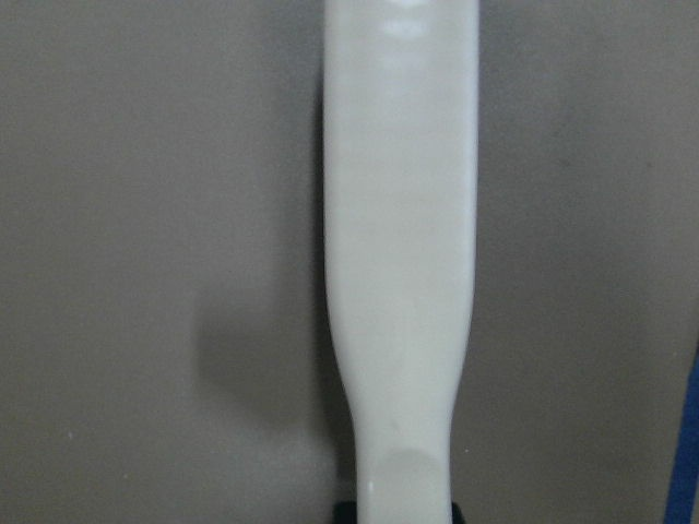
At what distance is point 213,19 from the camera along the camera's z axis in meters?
0.184

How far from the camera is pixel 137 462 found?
18.7 cm

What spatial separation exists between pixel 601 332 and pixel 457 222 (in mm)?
91

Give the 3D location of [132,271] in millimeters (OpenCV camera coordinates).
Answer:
(-80, 4, 186)

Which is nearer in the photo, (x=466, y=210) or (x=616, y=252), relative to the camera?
(x=466, y=210)

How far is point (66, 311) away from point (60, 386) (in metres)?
0.028

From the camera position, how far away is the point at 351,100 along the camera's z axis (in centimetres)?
13.3

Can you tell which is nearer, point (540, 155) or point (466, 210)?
point (466, 210)

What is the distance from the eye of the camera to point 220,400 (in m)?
0.187

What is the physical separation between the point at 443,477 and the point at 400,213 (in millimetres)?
70

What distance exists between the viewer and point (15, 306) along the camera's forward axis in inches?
7.34

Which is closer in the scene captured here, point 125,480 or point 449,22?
point 449,22

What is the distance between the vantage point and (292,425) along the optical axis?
0.612 ft

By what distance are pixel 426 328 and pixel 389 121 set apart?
0.180 feet

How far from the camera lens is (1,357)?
0.187m

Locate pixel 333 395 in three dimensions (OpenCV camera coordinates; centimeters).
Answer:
(-0.6, 5.0, 18.7)

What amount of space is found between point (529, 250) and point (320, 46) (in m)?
0.106

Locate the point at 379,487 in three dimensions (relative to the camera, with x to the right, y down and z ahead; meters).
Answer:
(0.007, 0.059, 0.131)

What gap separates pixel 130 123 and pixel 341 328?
11.5cm

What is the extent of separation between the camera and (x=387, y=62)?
0.131 metres

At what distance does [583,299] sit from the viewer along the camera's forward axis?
18.5cm
